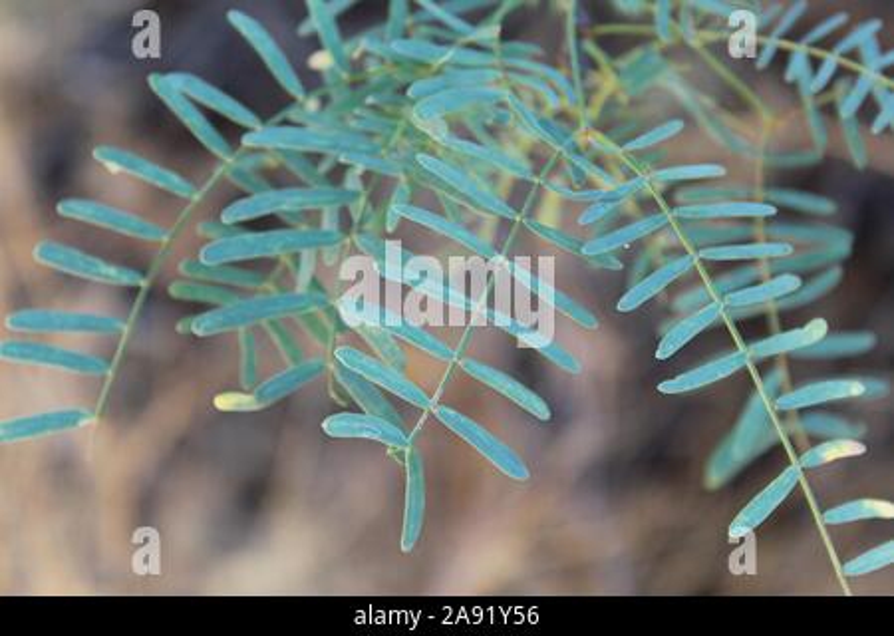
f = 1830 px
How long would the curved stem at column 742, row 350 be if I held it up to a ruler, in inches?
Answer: 3.5
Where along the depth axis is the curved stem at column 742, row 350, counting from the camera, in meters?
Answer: 0.315
